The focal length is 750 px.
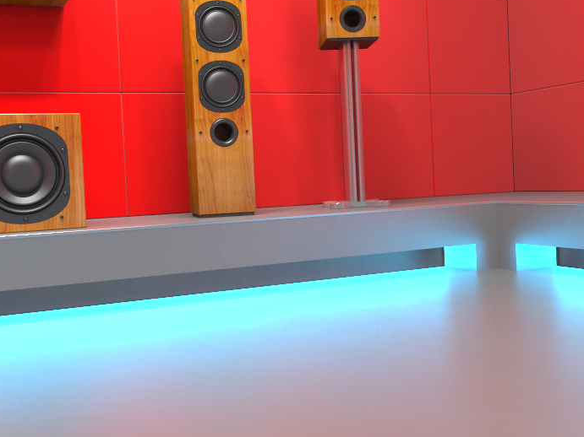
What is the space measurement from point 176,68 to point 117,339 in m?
1.55

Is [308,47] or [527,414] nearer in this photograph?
[527,414]

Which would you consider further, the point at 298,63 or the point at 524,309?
the point at 298,63

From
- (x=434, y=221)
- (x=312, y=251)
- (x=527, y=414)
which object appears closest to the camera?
(x=527, y=414)

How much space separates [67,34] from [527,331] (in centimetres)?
208

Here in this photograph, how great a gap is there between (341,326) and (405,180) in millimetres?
1815

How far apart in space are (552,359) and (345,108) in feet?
5.31

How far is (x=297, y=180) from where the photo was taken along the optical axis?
3.34 meters

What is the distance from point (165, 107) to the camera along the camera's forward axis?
3.07m

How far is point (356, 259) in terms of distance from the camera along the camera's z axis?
2795 mm

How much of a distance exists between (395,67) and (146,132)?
4.10ft

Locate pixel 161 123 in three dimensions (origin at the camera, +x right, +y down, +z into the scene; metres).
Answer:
(-0.53, -0.39, 3.06)

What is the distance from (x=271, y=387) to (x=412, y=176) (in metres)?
2.37

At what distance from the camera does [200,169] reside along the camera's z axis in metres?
2.61

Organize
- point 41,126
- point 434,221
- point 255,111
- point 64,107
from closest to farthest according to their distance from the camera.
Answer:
1. point 41,126
2. point 434,221
3. point 64,107
4. point 255,111

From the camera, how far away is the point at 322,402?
4.12 ft

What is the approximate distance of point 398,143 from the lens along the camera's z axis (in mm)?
3558

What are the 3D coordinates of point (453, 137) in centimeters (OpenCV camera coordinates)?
(79, -40, 370)

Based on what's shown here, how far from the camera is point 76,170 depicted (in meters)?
2.33

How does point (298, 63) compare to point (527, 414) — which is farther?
point (298, 63)

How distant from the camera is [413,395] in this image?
4.19 ft

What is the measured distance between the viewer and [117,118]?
298 centimetres

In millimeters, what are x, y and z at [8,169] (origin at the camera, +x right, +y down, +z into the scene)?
(-852, -146, 2239)
